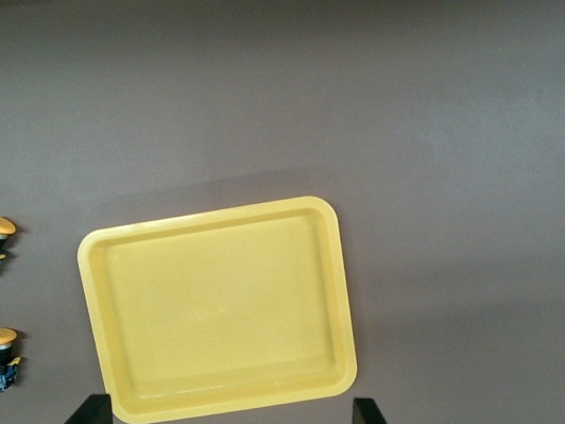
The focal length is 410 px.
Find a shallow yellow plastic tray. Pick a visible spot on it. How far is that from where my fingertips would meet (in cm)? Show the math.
Where the fingertips would meet: at (236, 406), depth ≈ 16.4 cm
Shallow yellow plastic tray: at (220, 314), depth ≈ 55.9 cm
Ahead = object depth − fingertip depth = 55.9 − 16.4 = 39.5 cm
Right of the fingertips ≈ -4.8 cm
Down from the fingertips ≈ 1.8 cm
Distance = √(ahead² + right² + down²) = √(39.5² + (-4.8)² + 1.8²) = 39.8 cm
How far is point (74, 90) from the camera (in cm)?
52.6
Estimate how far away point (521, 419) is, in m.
0.57
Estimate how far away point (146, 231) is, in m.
0.52
